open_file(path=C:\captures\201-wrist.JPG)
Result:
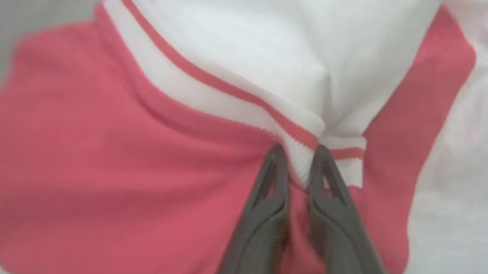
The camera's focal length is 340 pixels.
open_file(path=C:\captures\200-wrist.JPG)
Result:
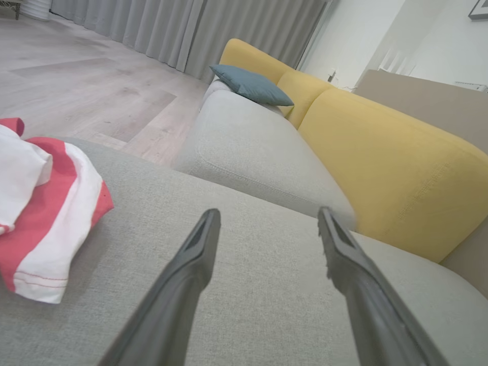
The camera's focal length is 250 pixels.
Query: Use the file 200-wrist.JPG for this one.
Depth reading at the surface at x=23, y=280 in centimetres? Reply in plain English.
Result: In camera coordinates, the surface at x=23, y=280 has a depth of 18.1 cm.
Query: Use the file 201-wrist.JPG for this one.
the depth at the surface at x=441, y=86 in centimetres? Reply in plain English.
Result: The depth of the surface at x=441, y=86 is 12.1 cm.
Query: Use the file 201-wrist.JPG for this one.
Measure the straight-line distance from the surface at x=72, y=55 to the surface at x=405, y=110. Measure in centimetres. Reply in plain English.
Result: The actual distance between the surface at x=72, y=55 and the surface at x=405, y=110 is close to 12.8 cm.
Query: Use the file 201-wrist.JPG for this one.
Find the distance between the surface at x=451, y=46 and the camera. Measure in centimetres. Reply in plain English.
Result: The distance from the camera to the surface at x=451, y=46 comes out to 12.6 cm.
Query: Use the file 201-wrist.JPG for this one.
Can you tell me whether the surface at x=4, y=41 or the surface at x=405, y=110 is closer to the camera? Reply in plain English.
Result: Of the surface at x=4, y=41 and the surface at x=405, y=110, the shallower in depth is the surface at x=405, y=110.
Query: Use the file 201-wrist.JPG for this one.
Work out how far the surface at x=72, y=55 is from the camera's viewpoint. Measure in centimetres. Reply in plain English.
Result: From the lens, the surface at x=72, y=55 is about 13.6 cm away.
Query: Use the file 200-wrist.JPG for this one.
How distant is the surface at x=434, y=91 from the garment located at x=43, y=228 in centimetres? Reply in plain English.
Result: Straight-line distance, the garment located at x=43, y=228 to the surface at x=434, y=91: 142.2 cm.
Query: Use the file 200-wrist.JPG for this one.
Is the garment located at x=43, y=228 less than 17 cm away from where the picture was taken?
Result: No
